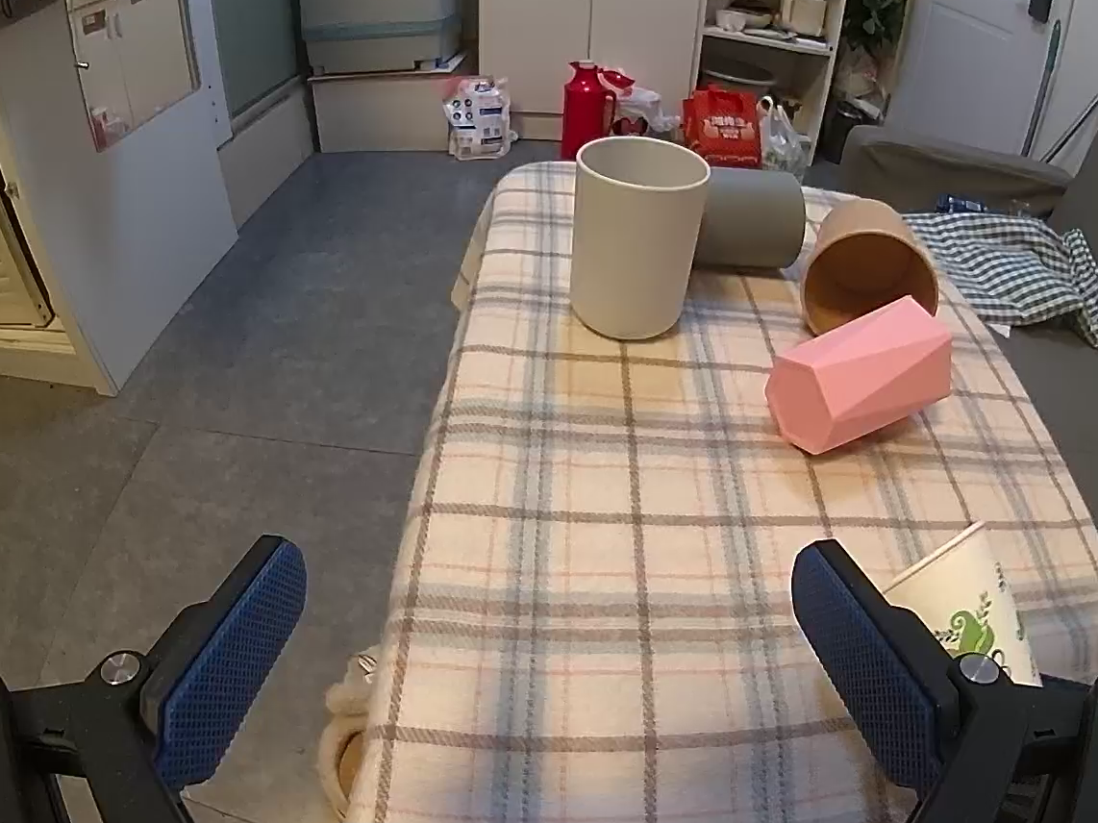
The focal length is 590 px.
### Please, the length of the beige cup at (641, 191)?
0.119m

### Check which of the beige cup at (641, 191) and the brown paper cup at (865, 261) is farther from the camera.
The brown paper cup

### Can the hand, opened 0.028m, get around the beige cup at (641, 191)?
Nope

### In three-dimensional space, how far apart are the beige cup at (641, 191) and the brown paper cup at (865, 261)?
0.185m

